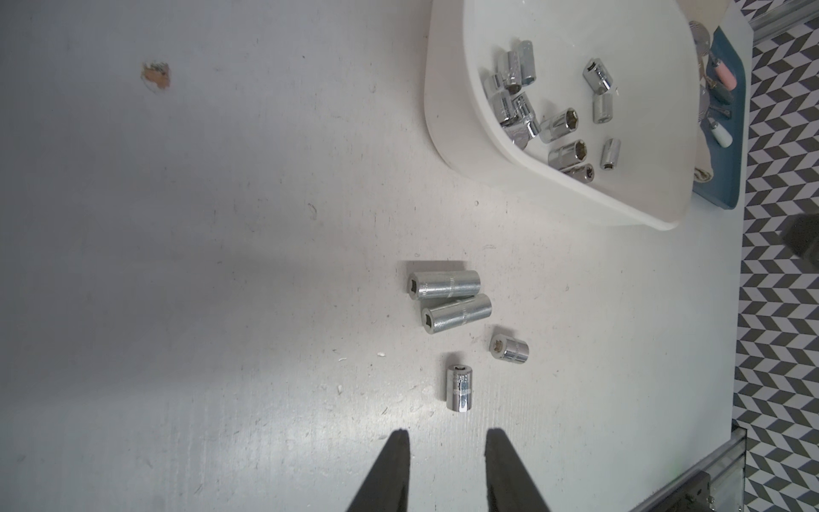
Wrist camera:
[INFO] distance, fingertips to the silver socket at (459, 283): 10 centimetres
